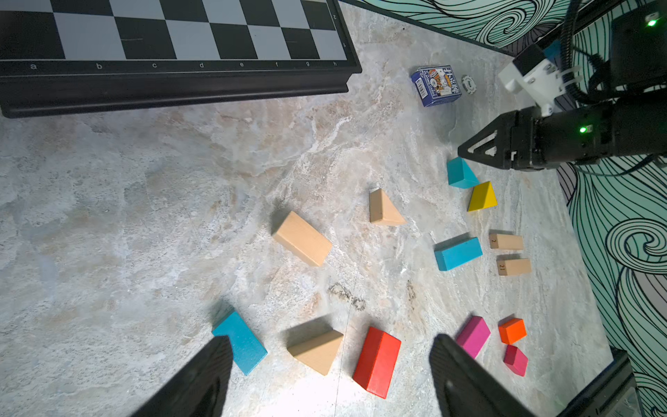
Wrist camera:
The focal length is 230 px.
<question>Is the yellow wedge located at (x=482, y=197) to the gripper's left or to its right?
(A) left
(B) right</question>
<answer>(B) right</answer>
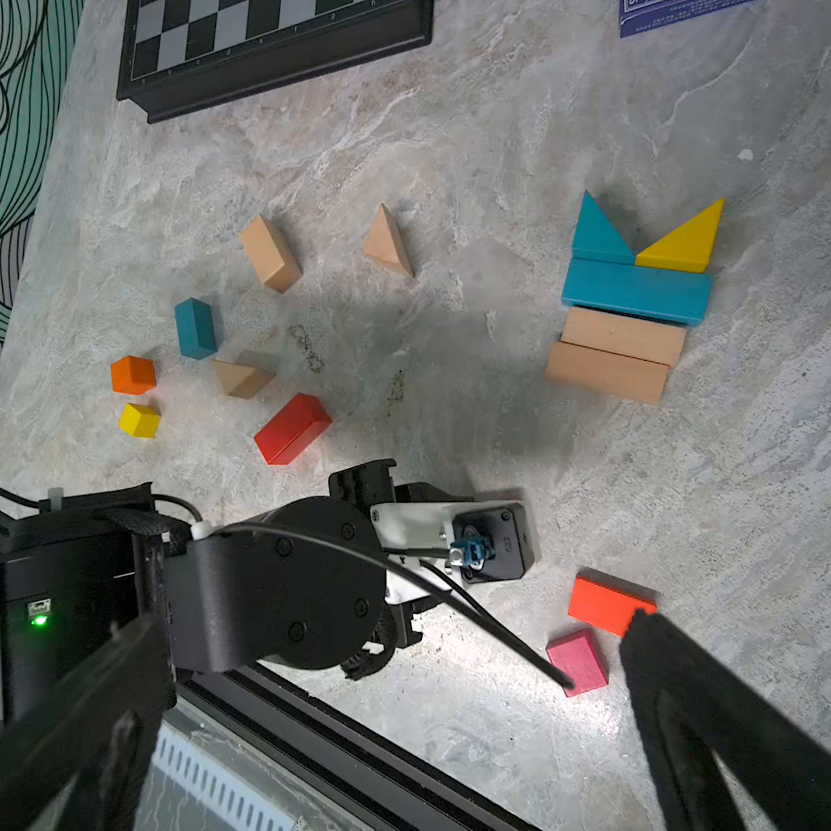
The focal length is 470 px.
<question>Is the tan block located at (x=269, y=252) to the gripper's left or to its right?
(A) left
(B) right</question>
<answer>(A) left</answer>
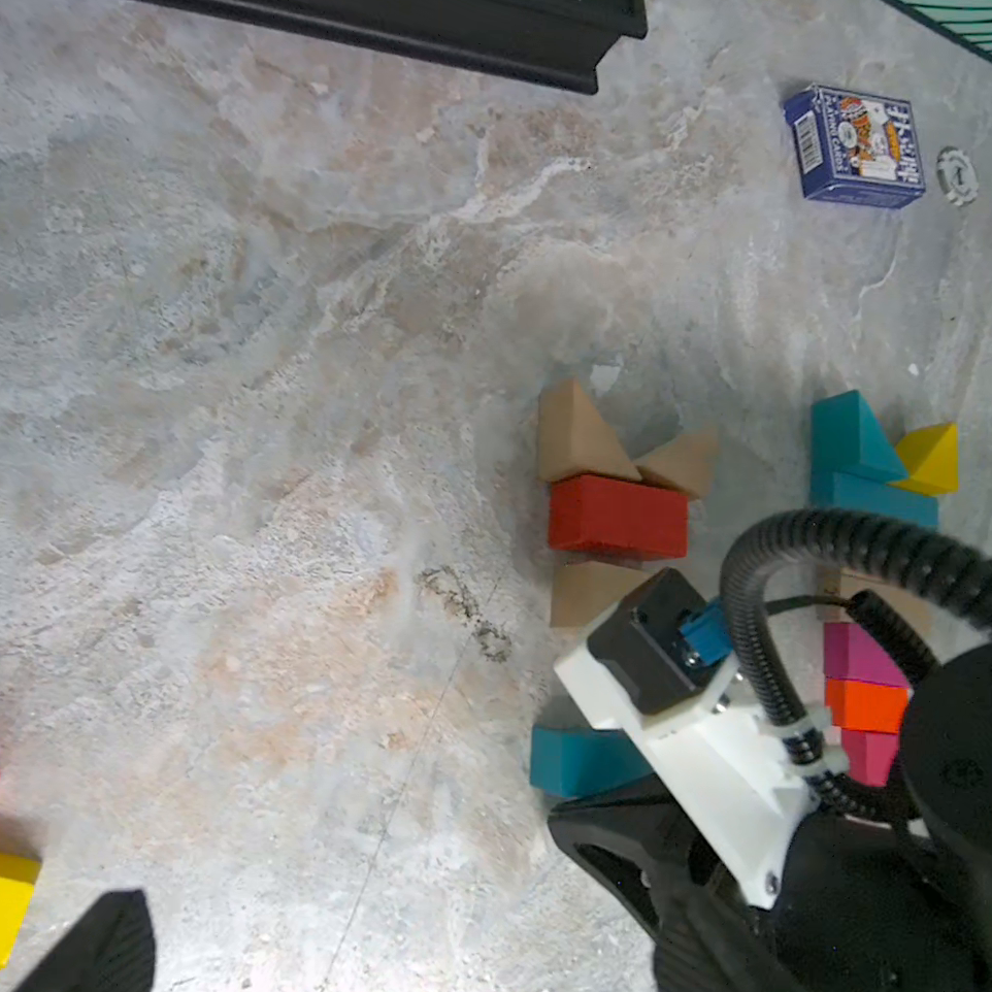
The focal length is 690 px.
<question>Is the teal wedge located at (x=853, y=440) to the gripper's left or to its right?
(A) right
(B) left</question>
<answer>(A) right</answer>
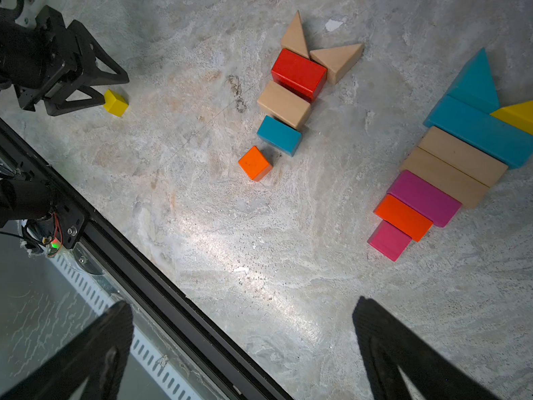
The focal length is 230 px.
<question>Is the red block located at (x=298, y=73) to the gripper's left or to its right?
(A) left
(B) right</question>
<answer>(B) right</answer>
